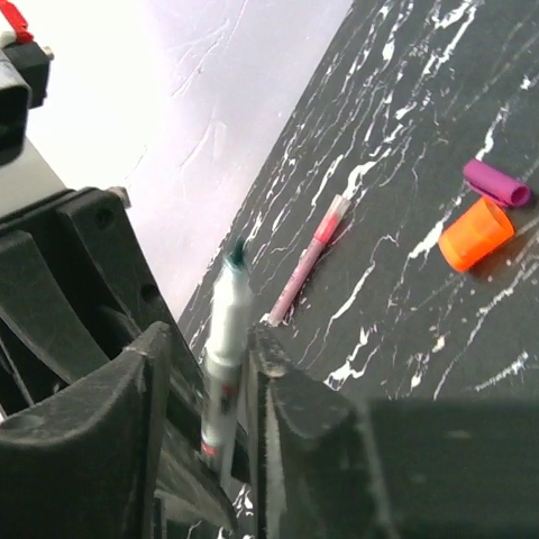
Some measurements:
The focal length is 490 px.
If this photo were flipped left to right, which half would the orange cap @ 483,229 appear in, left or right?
left
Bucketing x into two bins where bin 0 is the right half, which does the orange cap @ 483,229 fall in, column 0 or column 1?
column 0
